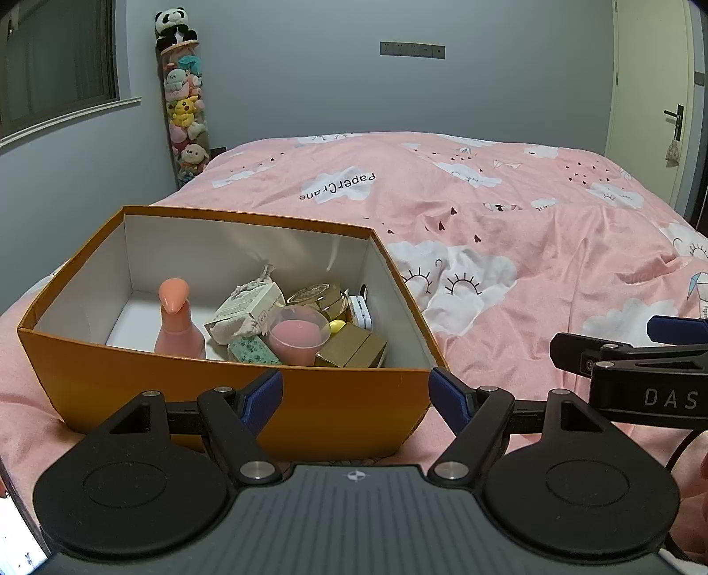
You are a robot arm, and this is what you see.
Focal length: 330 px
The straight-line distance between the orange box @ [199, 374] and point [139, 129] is 205.1 cm.
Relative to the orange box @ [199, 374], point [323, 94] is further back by 168.8 cm.
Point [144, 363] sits 15.9 cm from the camera.
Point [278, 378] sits 13.1 cm from the camera.
